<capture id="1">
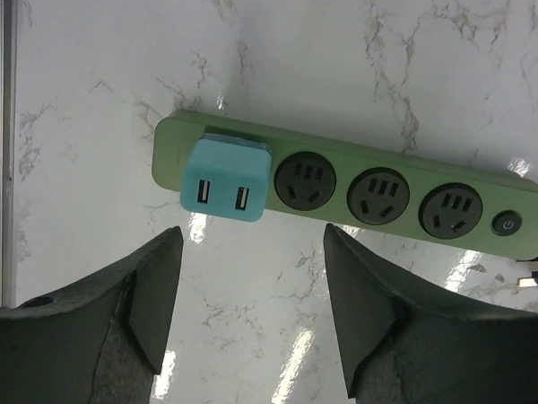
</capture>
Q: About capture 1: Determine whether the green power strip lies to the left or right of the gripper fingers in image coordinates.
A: Right
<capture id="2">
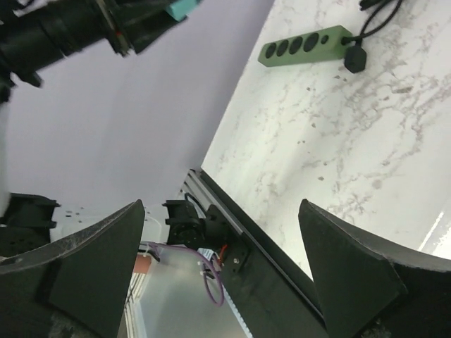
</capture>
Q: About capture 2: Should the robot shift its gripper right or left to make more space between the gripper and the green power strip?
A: Left
